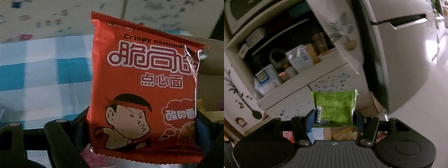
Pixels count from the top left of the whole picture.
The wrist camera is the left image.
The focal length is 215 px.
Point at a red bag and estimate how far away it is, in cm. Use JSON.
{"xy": [146, 86], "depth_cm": 12.5}
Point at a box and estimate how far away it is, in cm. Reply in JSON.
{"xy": [221, 65], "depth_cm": 38.3}
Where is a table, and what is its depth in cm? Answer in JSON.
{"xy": [19, 71], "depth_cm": 31.3}
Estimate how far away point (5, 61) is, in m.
0.32
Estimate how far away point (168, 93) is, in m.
0.13
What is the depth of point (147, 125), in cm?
11.6
